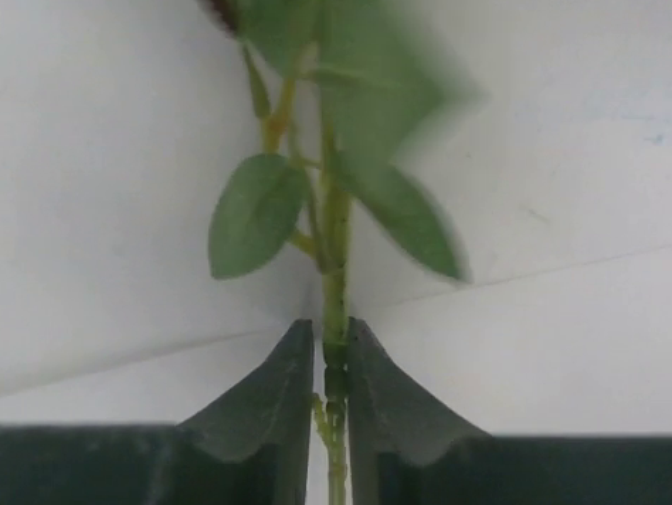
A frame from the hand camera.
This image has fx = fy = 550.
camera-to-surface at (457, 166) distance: 5 inches
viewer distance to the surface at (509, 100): 5 inches
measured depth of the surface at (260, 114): 5 inches
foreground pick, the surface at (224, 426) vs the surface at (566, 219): the surface at (224, 426)
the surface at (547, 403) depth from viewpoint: 6 inches
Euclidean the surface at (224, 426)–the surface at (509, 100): 4 inches
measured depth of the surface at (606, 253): 6 inches
